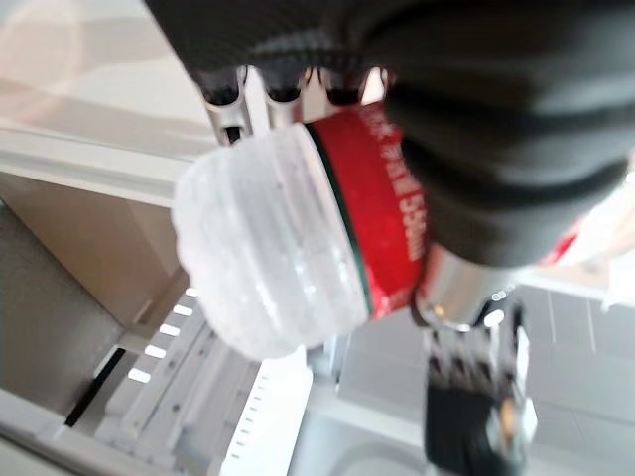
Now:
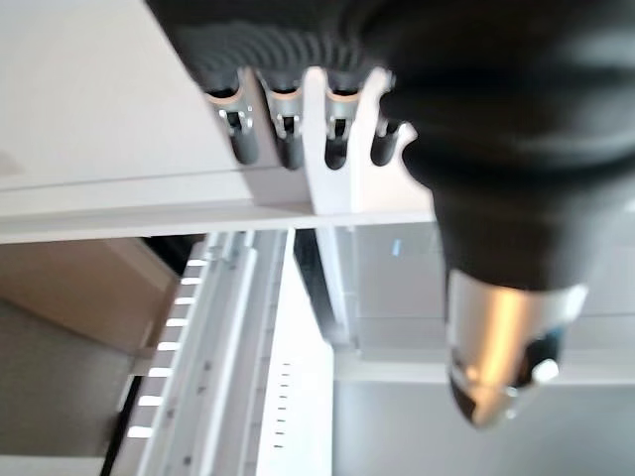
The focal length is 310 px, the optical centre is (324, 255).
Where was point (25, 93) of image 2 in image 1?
[148, 75]
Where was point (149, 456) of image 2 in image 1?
[142, 396]
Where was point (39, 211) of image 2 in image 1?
[111, 169]
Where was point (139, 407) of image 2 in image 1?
[144, 353]
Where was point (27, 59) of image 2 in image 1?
[162, 52]
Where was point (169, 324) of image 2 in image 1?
[188, 292]
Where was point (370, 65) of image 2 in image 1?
on the gripper
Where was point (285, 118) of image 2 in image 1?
moved
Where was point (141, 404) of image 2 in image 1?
[147, 351]
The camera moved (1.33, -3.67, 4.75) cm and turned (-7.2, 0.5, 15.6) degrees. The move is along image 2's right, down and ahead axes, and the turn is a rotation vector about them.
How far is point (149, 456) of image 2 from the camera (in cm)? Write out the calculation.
In image 1: (142, 396)
Lens distortion: small
Corrected for the turn = (142, 396) rotated by (7.2, -0.5, -15.6) degrees = (186, 393)
Parallax in y = 393 − 456 = -63 px
Pixels from centre = 393 − 255 = 138 px
Depth = (focal length × move down − pixels from centre × move ahead) ÷ parallax = (310 × (-3.67) − 138 × 4.75) ÷ (-63) = (-1137.7 − 655.5) ÷ (-63) = -1793.2 ÷ (-63) = 28.5 cm
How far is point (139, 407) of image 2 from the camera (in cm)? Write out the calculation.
In image 1: (144, 353)
Lens distortion: small
Corrected for the turn = (144, 353) rotated by (7.2, -0.5, -15.6) degrees = (174, 355)
Parallax in y = 355 − 407 = -52 px
Pixels from centre = 355 − 255 = 100 px
Depth = (focal length × move down − pixels from centre × move ahead) ÷ parallax = (310 × (-3.67) − 100 × 4.75) ÷ (-52) = (-1137.7 − 475) ÷ (-52) = -1612.7 ÷ (-52) = 31.0 cm
